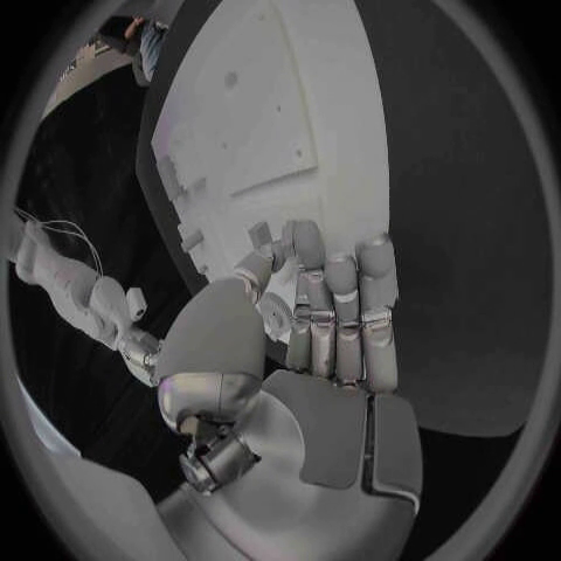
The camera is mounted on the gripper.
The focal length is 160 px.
**Let me check the distance from point column 173, row 227 to point column 231, row 229. Report lengths in inches. Roughly is fine. Just the number.**
12

**Let me check the distance from point column 339, row 248 to point column 290, row 126. Report lengths in inches. Roughly is fine. Just the number.**
3

**Let me check the distance from point column 265, row 139 to point column 371, row 214. Report lengths in inches. Roughly is fine. Just the number.**
4

**Depth reading at point column 290, row 126? Report lengths in inches. Roughly is fine. Just the number.**
4

**what is distance of point column 178, row 279 to the camera
Report lengths in inches. Roughly is fine. Just the number.**
44

**Which is nearer to the camera, would you say: point column 265, row 139 or point column 339, row 248?**
point column 265, row 139

**Is it point column 173, row 227 or point column 231, row 229 that's farther from the camera?**
point column 173, row 227

**camera to point column 371, row 214 distance pls
Report lengths in inches. Roughly is fine. Just the number.**
4

